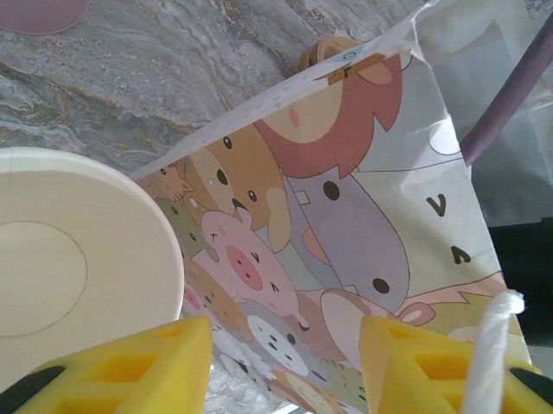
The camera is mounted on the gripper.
Input: What distance lies between the white paper cup near 78,259 and the tips of the gripper? (Unit: cm) Number only.
Output: 15.9
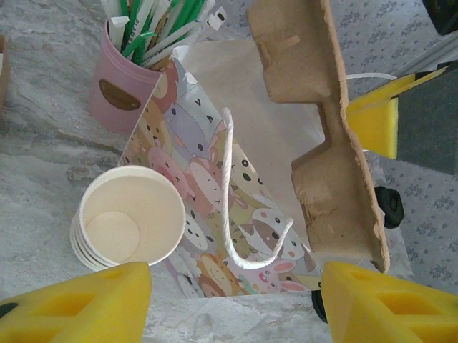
Input: What distance lies between the paper bag near 207,207 and the tips of the gripper? (Unit: cm) Number only.
Output: 17.2
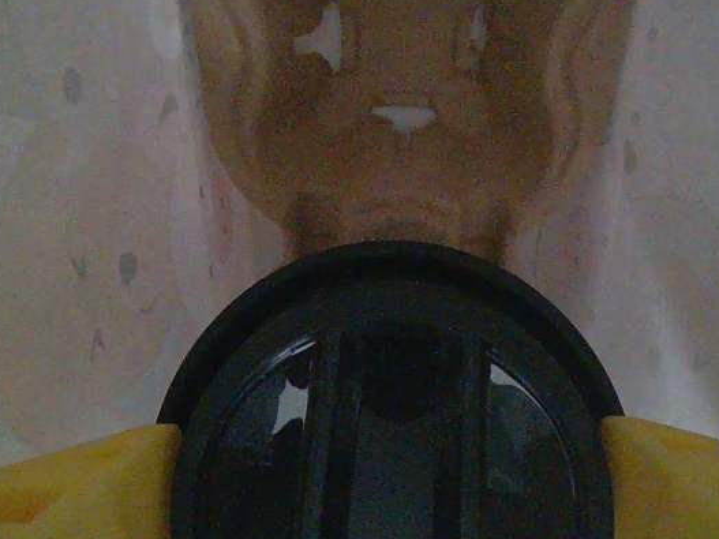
Input: What distance lies between the lidded coffee cup near 390,395 and the tips of the gripper? (Unit: cm) Number only.
Output: 1.2
